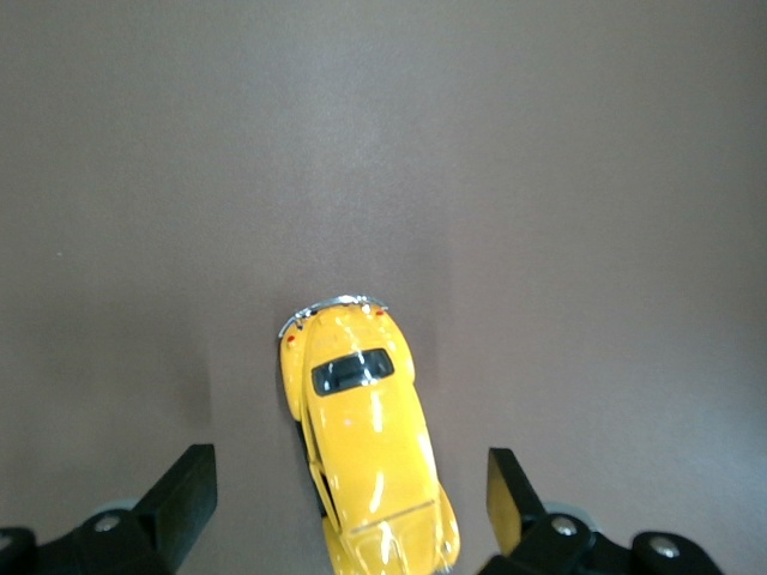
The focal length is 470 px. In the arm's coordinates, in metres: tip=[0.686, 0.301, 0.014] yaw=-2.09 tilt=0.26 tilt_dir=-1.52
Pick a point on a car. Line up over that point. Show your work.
Car: pixel (360, 421)
Spot straight below the gripper: (355, 458)
Error right in the image ≈ 0.000 m
Error up in the image ≈ 0.015 m
Image right, in the arm's axes = (cos(yaw), sin(yaw)) = (cos(-2.09), sin(-2.09)) = (-0.496, -0.868)
Image up, in the arm's axes = (-sin(yaw), cos(yaw)) = (0.868, -0.496)
Move = error right × image right + error up × image up = 0.000 × (-0.496, -0.868) + 0.015 × (0.868, -0.496) = (0.013, -0.007) m
Goal = tip + move = (0.686, 0.301) + (0.013, -0.007) = (0.699, 0.294) m
Length of the move = √(0.013² + (-0.007)²) = 0.015 m
Lined up before the move (within 0.02 m)? 0.015 < 0.02, so yes
